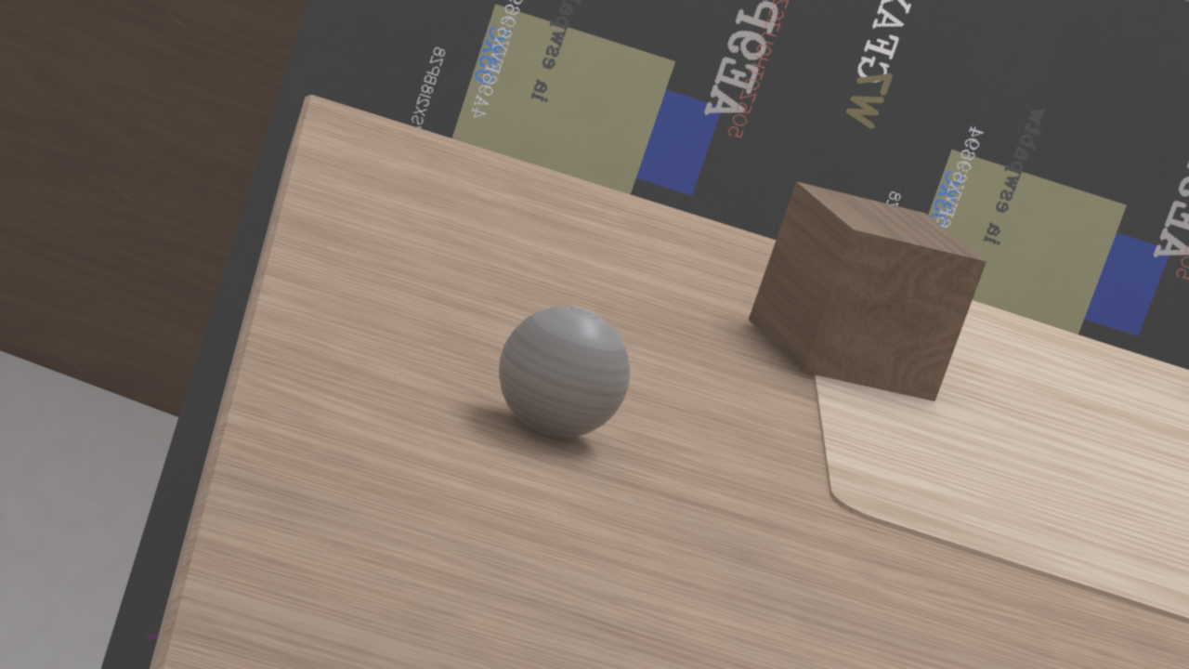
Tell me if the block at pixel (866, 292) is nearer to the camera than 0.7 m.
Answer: nope
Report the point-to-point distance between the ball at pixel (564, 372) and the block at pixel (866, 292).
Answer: My estimate is 0.22 m.
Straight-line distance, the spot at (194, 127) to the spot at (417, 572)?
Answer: 3.00 m
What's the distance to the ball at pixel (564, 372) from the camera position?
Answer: I'd estimate 1.05 m.
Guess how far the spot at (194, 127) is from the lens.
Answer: Estimated at 3.88 m.
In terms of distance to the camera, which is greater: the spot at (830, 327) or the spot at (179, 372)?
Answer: The spot at (179, 372).
